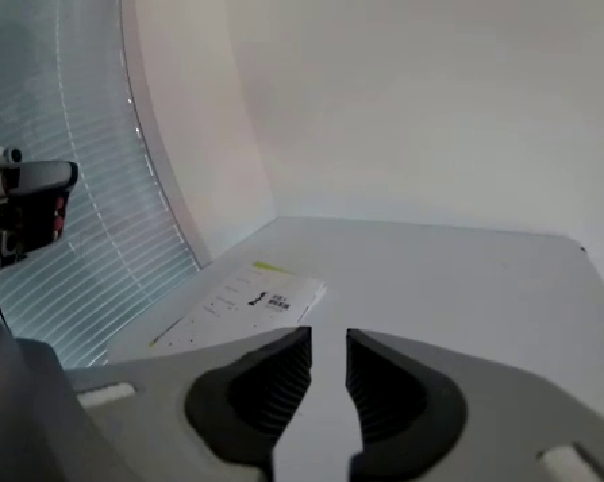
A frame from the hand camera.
depth of the table near column 472, row 282
Reply in plain English.
Looking through the camera, the table near column 472, row 282 is about 0.221 metres away.
What depth does the camera see the white book near column 243, row 296 at? Reply in plain English.
Measured from the camera, the white book near column 243, row 296 is 0.345 metres away.
I want to know how far the table near column 472, row 282 is from the white book near column 243, row 296. Reply in plain English.
Taking depth into account, the table near column 472, row 282 and the white book near column 243, row 296 are 0.354 metres apart.
